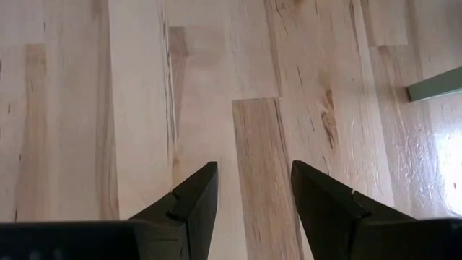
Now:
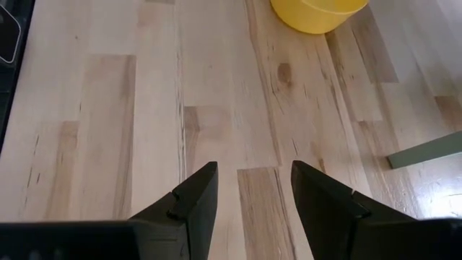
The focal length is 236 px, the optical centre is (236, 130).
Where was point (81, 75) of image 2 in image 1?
out of view
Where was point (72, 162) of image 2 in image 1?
[45, 91]
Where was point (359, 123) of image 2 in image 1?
[378, 48]
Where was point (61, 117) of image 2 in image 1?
[24, 39]
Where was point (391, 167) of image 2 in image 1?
[410, 99]
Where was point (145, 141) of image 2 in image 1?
[125, 68]
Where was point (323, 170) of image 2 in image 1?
[330, 102]
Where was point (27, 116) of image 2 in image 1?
out of view
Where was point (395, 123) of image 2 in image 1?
[423, 49]
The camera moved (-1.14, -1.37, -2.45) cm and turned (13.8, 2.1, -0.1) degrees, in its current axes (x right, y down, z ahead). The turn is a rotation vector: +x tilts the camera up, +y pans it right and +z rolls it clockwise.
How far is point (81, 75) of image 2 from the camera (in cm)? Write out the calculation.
Same point in image 1: out of view, so can't triangulate
Depth ≈ 21.7 cm
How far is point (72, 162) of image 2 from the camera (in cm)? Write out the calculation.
Same point in image 1: (45, 91)
Lens distortion: small
Corrected for the turn = (45, 91) rotated by (-13.8, -2.1, 0.1) degrees = (32, 148)
Shift in x = 32 − 72 = -40 px
Pixels from centre = 32 − 236 = -204 px
Depth = (focal length × move right − pixels from centre × move ahead) / shift = (236 × (-1.14) − (-204) × (-2.45)) / (-40) = (-269.04 − 499.8) / (-40) = -768.84 / (-40) = 19.2 cm
